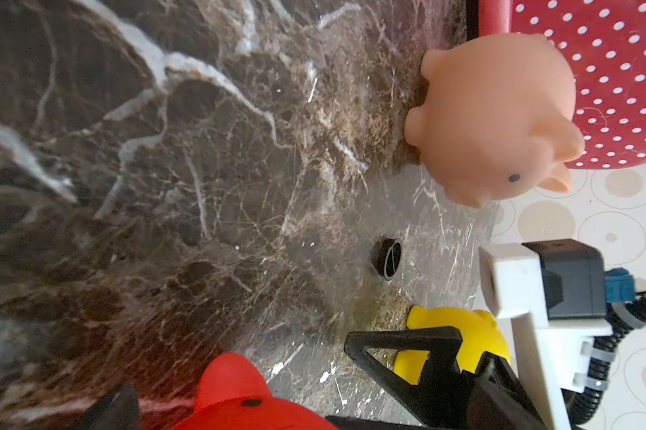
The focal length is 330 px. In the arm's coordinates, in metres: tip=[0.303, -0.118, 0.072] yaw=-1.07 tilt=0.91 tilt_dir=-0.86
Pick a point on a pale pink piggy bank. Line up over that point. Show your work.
Pale pink piggy bank: pixel (492, 132)
Going straight down, the gripper lands at: (178, 318)
Offset right in the picture: about 0.196 m
Offset up in the picture: about 0.058 m
Picture right, in the arm's axes = (cos(yaw), sin(yaw)) = (cos(-1.07), sin(-1.07)) = (0.480, -0.877)
Picture up, in the arm's axes = (-sin(yaw), cos(yaw)) = (0.877, 0.480)
Move = offset right * picture right + offset up * picture up = 0.196 * (0.480, -0.877) + 0.058 * (0.877, 0.480) = (0.145, -0.144) m
Goal = tip + move = (0.303, -0.118) + (0.145, -0.144) = (0.448, -0.262) m
Distance to move = sqrt(0.145^2 + (-0.144)^2) = 0.204 m
Lined up before the move (within 0.02 m)? 0.204 >= 0.02, so no
